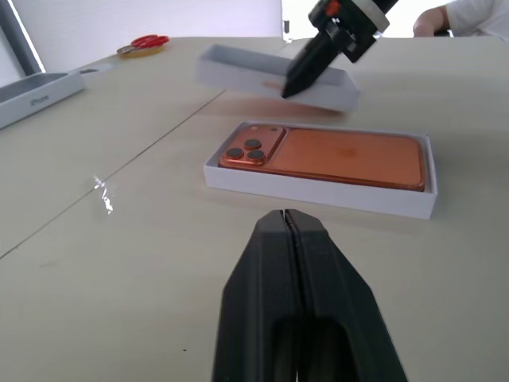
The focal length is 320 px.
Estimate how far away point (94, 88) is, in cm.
53.9
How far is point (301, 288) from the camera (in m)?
0.06
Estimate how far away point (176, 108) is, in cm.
42.2
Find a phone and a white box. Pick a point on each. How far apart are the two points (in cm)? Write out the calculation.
Phone: at (374, 159), depth ≈ 24.1 cm
White box: at (375, 199), depth ≈ 21.8 cm
Offset in the image plane ≈ 3.1 cm
Depth offset = 24.1 - 21.8 = 2.3 cm
Distance = sqrt(offset in the image plane^2 + depth offset^2) = sqrt(3.1^2 + 2.3^2) = 3.9 cm
